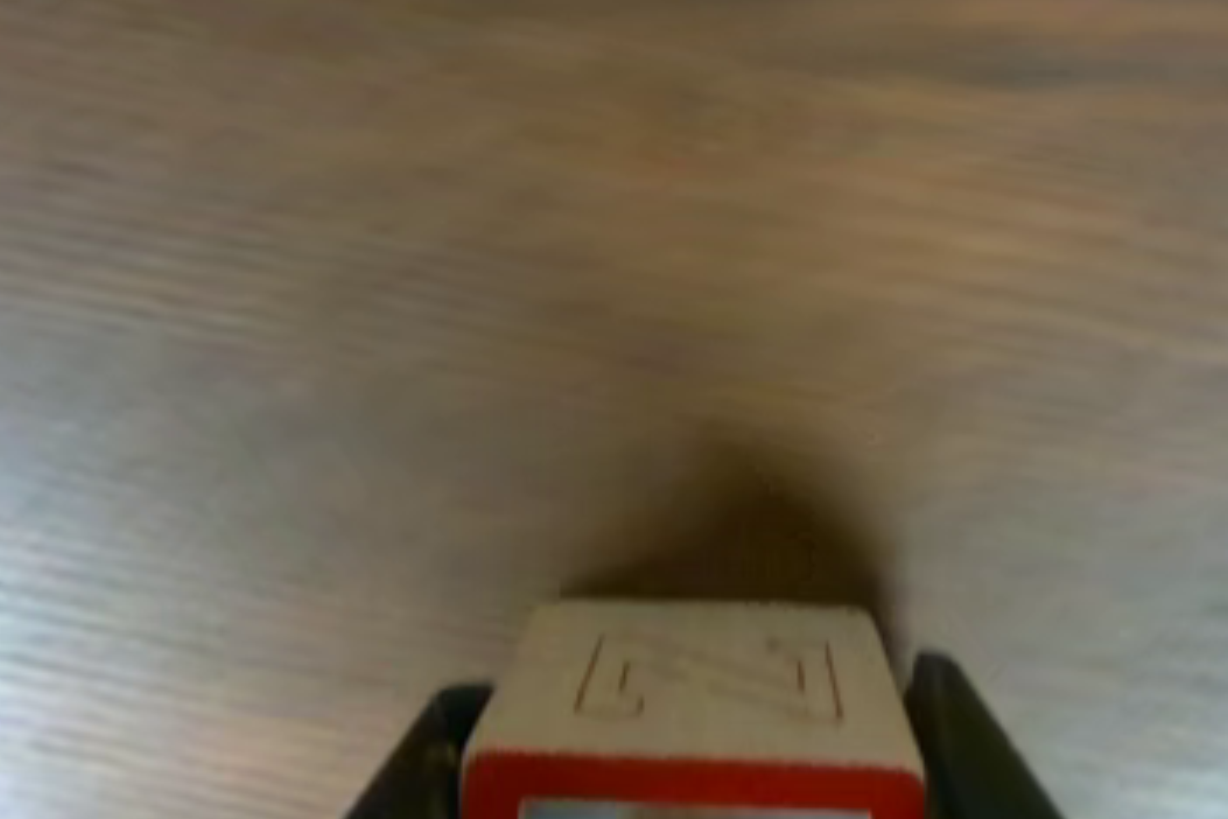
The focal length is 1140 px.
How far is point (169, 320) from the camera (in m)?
0.104
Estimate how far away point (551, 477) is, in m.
0.103
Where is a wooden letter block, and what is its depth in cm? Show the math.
Pixel: (690, 764)
Opposite edges: (463, 785), (921, 785)
Size in pixels = 921 - 463 = 458 px
Real size: about 3.1 cm
Depth = focal length * real size / size in pixels = 1140 * 3.1 / 458 = 7.7 cm
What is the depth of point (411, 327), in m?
0.102
